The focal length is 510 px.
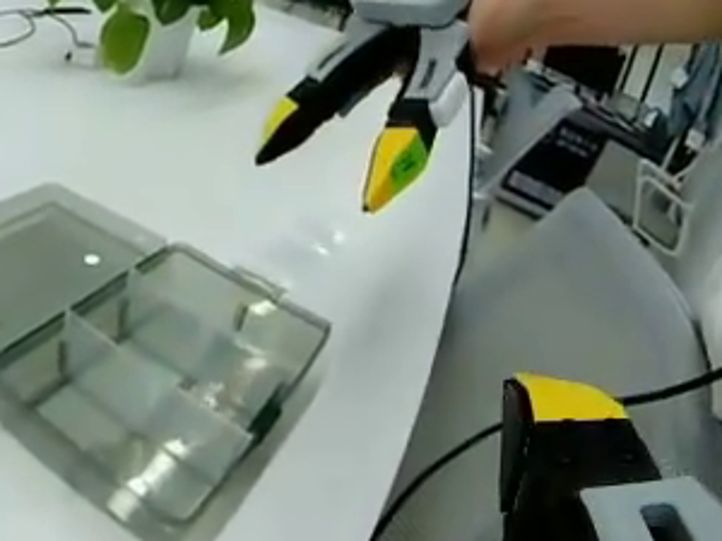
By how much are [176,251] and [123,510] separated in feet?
0.548

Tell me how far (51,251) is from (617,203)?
2.933 metres

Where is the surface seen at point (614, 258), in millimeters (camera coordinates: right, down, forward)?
(184, 1, 332)

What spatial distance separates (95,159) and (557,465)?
467 millimetres

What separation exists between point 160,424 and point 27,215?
178 millimetres

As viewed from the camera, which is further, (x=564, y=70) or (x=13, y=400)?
(x=564, y=70)

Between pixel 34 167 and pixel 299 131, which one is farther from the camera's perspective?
pixel 34 167

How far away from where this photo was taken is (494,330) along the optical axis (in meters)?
0.377

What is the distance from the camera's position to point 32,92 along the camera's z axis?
0.482 m

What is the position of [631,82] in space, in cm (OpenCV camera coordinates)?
(287.8, -164.0, 439.4)

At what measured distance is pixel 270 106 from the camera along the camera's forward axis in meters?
0.734

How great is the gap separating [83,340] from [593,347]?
0.920ft

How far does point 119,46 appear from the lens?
56.1 centimetres

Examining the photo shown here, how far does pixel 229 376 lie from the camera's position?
297 mm

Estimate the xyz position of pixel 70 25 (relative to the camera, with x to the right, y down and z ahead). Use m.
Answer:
(-0.526, -0.452, 0.746)

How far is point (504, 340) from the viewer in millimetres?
355

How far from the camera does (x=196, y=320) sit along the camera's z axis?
1.045 feet

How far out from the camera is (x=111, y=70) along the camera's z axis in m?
0.589

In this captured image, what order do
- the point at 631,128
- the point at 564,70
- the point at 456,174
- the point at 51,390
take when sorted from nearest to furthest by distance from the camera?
the point at 51,390 → the point at 456,174 → the point at 631,128 → the point at 564,70

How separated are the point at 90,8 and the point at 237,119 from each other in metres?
0.627

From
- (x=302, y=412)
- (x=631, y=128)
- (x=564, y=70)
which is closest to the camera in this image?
(x=302, y=412)

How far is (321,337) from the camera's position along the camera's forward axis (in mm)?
292

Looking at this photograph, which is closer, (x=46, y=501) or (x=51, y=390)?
(x=46, y=501)
